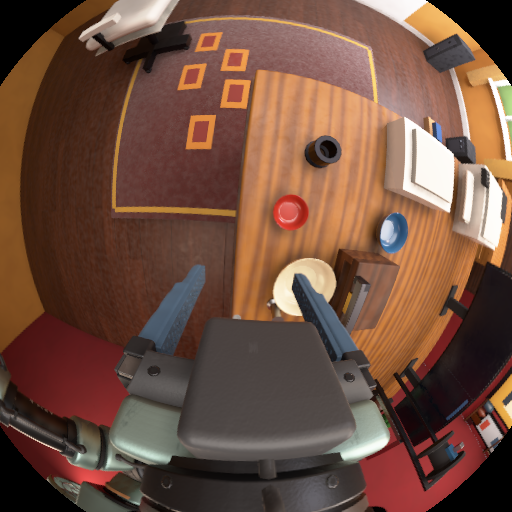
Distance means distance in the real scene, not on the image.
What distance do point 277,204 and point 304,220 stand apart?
79 mm

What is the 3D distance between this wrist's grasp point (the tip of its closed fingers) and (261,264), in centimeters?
35.4

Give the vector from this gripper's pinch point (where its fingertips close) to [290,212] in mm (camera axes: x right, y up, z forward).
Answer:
(96, 133, 302)

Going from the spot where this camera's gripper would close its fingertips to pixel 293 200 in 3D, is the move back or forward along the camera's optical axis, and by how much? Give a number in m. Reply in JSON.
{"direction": "forward", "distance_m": 0.287}

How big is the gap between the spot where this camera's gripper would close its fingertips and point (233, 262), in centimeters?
40.7

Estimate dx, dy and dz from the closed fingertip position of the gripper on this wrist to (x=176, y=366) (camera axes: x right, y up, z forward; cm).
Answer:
(-2.1, -1.7, -11.7)

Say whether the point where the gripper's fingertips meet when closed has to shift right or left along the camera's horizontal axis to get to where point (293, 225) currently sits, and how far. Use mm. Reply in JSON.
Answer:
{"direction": "right", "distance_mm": 103}

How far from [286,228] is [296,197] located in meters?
0.082

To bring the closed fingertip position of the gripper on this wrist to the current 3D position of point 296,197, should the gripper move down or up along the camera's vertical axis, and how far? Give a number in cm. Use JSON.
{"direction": "up", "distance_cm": 16.4}

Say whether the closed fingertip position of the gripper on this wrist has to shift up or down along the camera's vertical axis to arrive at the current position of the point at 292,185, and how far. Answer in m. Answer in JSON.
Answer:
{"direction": "up", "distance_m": 0.203}

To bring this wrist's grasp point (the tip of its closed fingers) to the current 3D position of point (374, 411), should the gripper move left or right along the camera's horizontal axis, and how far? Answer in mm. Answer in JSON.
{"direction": "right", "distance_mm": 43}

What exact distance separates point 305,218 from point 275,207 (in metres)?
0.081

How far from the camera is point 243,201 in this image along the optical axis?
1.517 feet

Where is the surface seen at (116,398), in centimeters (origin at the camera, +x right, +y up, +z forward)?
(-133.9, -136.8, 103.1)

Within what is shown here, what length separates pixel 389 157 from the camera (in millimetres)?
405

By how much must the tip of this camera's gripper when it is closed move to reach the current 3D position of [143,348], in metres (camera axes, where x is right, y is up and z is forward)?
(-0.041, -0.019, -0.106)

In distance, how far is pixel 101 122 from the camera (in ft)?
2.942

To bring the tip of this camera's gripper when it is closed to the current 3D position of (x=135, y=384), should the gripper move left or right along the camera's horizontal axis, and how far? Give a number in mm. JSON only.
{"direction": "left", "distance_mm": 31}

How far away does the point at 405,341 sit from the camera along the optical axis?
70.6cm

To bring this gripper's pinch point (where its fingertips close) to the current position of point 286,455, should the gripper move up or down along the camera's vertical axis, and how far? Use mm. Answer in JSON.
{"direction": "down", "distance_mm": 15}
